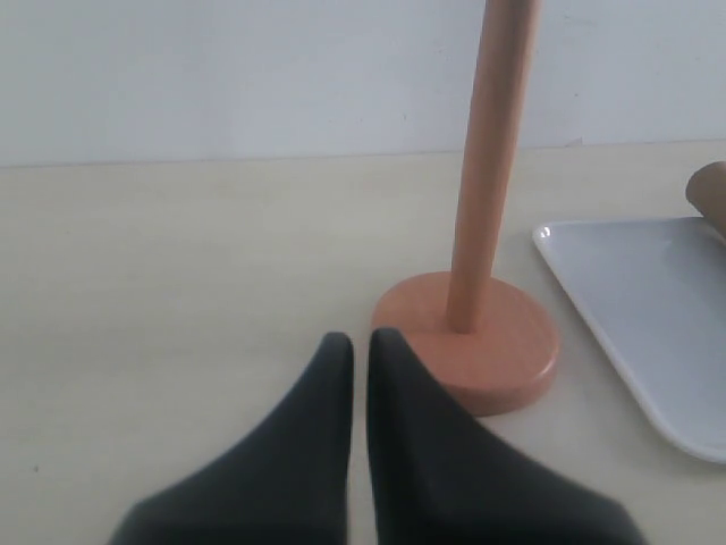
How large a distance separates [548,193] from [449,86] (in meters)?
0.17

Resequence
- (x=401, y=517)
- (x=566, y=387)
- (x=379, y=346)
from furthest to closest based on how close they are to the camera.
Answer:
1. (x=566, y=387)
2. (x=379, y=346)
3. (x=401, y=517)

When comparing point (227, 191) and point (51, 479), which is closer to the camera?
point (51, 479)

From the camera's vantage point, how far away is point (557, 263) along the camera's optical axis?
1.567 feet

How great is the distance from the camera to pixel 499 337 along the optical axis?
0.37 metres

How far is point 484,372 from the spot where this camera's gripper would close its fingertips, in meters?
0.24

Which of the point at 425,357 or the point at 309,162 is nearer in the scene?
the point at 425,357

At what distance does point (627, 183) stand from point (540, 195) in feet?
0.36

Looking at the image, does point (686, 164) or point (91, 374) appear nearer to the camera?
point (91, 374)

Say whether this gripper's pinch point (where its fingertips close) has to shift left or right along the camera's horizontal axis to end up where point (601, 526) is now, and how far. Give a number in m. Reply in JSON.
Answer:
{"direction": "right", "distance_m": 0.020}

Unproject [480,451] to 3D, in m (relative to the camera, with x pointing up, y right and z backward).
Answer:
(-0.026, 0.015, -0.071)

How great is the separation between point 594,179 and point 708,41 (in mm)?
212

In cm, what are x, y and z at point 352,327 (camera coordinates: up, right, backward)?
(-6.0, -0.6, -41.6)

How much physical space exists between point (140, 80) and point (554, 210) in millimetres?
459

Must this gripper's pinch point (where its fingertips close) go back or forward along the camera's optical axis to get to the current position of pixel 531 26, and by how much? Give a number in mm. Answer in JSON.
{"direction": "forward", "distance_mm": 126}

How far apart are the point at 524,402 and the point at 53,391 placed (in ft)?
0.98

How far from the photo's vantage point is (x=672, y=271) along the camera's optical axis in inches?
18.70

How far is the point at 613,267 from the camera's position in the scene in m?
0.48

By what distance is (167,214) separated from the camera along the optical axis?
1.843 feet

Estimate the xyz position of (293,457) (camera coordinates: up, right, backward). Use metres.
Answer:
(-0.026, -0.008, -0.069)

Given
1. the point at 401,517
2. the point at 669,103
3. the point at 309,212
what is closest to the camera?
the point at 401,517

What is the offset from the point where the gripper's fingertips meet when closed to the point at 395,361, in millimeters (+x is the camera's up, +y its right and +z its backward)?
(11, 5, 19)

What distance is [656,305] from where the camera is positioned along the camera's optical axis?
0.43 m

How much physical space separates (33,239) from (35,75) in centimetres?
19.2

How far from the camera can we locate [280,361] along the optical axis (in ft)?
1.27

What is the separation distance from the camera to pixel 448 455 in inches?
2.74

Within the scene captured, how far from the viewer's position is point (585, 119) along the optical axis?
69.0 cm
